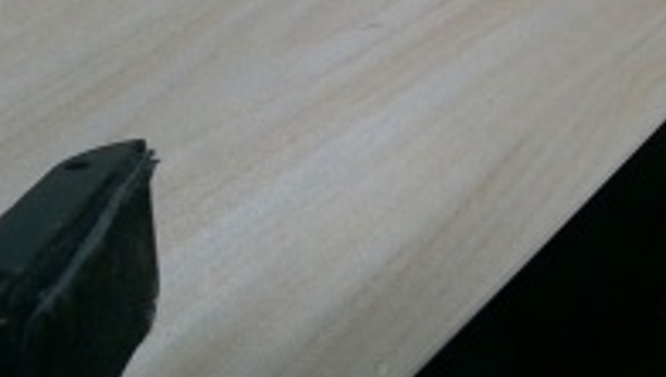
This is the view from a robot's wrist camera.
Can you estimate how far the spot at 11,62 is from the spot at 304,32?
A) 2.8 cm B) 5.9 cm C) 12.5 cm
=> B
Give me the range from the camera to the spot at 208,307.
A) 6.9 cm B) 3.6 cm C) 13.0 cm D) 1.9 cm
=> C
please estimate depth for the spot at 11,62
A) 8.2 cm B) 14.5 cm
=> B
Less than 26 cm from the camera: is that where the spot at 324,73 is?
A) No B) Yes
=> B
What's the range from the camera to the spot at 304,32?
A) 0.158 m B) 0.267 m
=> A
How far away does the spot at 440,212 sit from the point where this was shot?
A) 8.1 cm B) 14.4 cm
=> B
